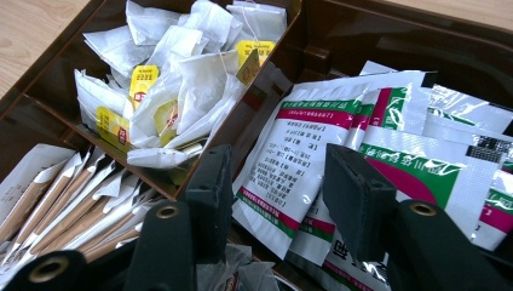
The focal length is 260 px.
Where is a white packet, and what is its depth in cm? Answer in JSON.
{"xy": [276, 184], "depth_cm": 12.1}
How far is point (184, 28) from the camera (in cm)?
16.0
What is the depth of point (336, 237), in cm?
11.5
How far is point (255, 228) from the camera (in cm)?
12.2
